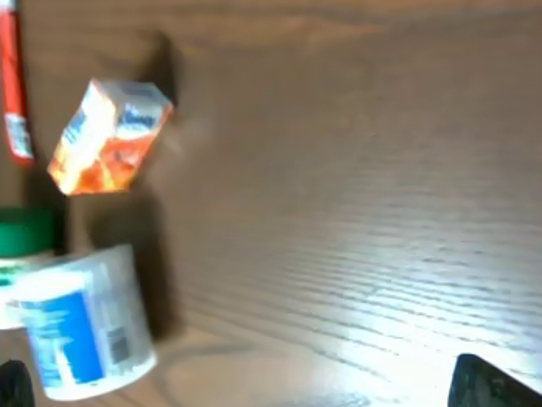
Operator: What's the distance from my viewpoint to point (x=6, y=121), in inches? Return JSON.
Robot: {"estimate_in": 15.5}
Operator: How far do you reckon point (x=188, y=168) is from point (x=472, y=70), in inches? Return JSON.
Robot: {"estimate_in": 6.7}
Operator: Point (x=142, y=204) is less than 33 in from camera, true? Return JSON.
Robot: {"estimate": true}
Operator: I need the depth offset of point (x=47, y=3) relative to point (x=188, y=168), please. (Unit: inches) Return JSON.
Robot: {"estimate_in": 1.9}
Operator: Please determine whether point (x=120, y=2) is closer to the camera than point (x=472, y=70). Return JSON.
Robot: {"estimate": false}
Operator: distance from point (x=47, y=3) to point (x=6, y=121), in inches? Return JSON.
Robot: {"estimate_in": 3.9}
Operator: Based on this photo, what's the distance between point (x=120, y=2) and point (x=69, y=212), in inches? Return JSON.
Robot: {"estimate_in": 6.4}
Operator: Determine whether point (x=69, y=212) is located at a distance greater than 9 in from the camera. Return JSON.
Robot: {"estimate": true}
